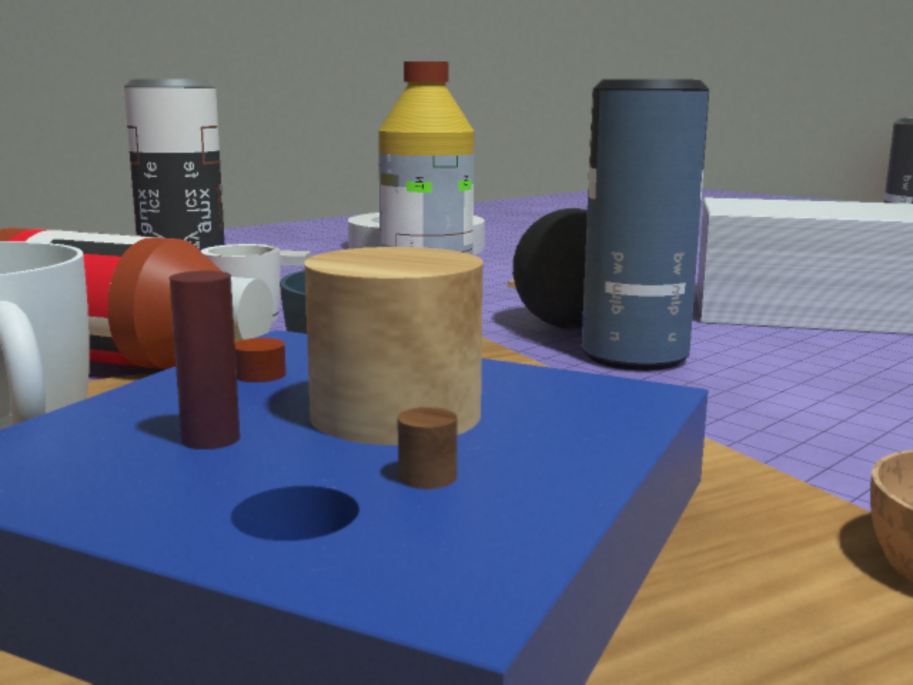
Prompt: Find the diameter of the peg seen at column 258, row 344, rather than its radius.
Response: around 1.8 cm

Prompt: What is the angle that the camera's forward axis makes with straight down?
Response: around 75 deg

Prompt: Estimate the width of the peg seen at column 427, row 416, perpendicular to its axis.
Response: around 1.5 cm

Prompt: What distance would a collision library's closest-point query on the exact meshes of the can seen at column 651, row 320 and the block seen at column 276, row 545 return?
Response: around 11.7 cm

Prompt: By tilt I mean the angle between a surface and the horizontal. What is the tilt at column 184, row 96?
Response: around 90 deg

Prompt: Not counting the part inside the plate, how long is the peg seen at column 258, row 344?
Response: around 1.1 cm

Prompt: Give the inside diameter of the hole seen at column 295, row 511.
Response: around 2.9 cm

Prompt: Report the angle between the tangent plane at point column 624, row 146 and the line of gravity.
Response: around 0 deg

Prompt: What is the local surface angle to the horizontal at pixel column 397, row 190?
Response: around 90 deg

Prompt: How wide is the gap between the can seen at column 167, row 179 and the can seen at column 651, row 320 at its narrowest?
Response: around 24.2 cm

